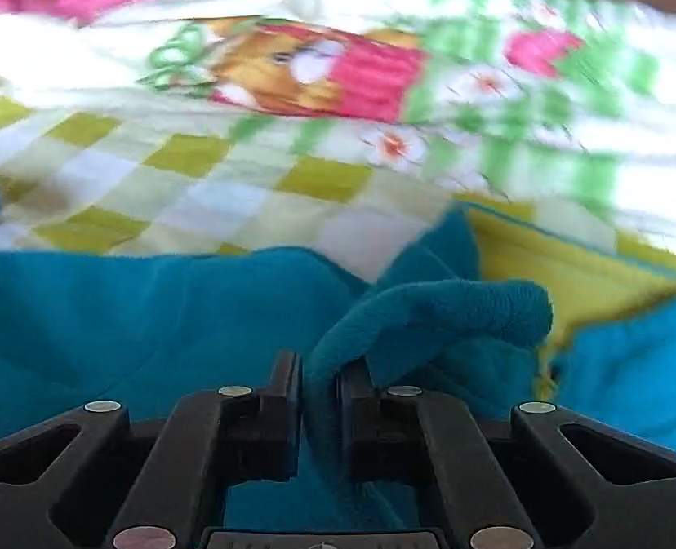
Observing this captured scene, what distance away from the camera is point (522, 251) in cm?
28.8

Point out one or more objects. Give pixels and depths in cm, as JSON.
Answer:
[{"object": "quilt", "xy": [244, 177], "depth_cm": 40.0}]

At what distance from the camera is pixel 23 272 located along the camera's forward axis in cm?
29.3

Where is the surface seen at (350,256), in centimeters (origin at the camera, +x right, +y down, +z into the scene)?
(0.7, -1.0, 33.5)

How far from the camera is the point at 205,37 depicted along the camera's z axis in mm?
555

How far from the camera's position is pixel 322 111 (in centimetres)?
48.9

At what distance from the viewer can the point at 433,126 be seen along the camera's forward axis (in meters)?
0.449

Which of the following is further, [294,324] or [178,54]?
[178,54]

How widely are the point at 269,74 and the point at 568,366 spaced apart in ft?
1.219

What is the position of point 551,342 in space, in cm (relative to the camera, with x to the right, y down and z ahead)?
(9.7, 3.2, 26.6)

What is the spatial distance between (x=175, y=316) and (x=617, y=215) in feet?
0.909

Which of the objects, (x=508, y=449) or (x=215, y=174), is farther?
(x=215, y=174)

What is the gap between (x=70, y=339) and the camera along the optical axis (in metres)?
0.259

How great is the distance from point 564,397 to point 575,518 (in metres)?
0.185

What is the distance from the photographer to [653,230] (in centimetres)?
34.9

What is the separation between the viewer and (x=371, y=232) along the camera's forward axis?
35.2 cm

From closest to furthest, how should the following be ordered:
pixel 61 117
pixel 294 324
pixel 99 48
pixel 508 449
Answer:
pixel 508 449
pixel 294 324
pixel 61 117
pixel 99 48

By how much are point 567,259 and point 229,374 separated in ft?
0.556
